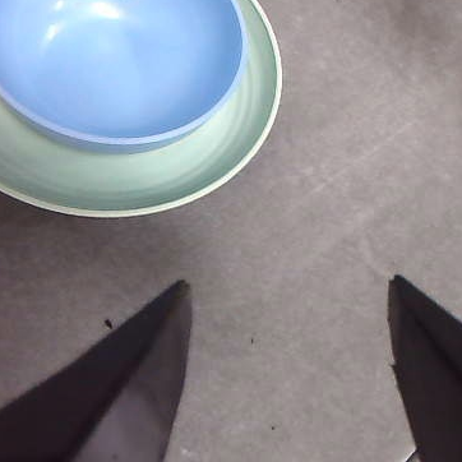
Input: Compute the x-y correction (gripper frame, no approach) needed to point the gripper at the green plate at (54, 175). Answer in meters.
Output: 0.13 m left / 0.05 m down
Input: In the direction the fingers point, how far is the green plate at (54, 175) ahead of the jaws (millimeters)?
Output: 177 mm
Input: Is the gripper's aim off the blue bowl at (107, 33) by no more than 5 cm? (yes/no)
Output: no
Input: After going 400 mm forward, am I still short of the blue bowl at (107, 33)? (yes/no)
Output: no
